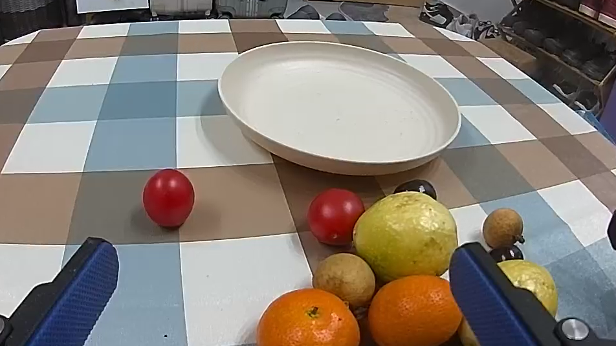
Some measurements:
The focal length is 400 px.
Q: With x increasing toward the image's left edge, which of the tomato at pixel column 169, row 189 or the orange at pixel column 306, row 332 has the larger x?
A: The tomato.
Q: To increase the gap between the orange at pixel column 306, row 332 and the tomato at pixel column 169, row 189 by moving only the orange at pixel column 306, row 332, do I sweep it right or left in the image?
A: Right.
